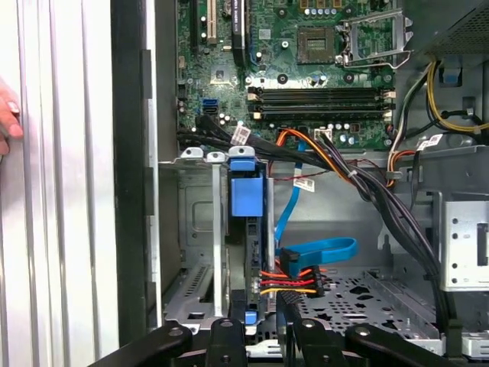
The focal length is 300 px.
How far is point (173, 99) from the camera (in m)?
0.322
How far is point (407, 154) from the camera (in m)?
0.313
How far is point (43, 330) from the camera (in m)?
0.381
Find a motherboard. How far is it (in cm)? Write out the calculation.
Pixel: (262, 68)
Edge pixels: (178, 74), (393, 74)
Size in the image = 393 − 178 = 215 px
Physical size ≈ 24.5 cm
Distance = focal length × physical size ÷ size in the image = 300 × 24.5 ÷ 215 = 34.2 cm
